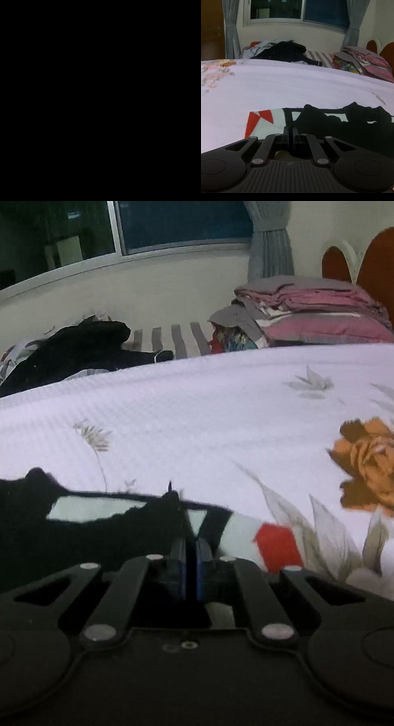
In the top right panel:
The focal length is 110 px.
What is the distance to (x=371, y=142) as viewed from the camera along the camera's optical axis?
0.525ft

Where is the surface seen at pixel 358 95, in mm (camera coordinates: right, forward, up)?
(169, 278, 5)

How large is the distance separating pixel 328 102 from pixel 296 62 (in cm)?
63.6

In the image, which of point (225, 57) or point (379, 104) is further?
point (225, 57)

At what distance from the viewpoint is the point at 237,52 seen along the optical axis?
1.44 m

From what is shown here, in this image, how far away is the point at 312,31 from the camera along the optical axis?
145.1 cm

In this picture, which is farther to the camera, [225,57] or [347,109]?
[225,57]

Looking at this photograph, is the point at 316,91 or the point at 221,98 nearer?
the point at 221,98

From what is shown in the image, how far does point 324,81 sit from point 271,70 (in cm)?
15.6

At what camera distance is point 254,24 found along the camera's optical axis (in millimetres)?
1323

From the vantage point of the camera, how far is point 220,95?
213mm

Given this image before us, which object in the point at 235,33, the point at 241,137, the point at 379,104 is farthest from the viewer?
the point at 235,33

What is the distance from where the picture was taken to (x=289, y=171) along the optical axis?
0.05 metres

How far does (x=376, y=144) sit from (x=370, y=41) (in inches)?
73.73

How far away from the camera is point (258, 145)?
0.09m

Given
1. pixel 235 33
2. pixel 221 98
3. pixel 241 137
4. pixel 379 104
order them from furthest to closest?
pixel 235 33, pixel 379 104, pixel 221 98, pixel 241 137

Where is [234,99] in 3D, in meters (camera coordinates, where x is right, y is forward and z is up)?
(-0.133, 0.210, -0.006)

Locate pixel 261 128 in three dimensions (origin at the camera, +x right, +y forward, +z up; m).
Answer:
(-0.052, 0.150, -0.046)

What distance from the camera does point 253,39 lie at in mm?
1440

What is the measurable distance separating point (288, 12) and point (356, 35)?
109.8 centimetres

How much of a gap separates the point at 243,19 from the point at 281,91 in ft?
5.63

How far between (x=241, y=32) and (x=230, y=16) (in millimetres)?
338

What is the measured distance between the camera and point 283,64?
14.42 inches
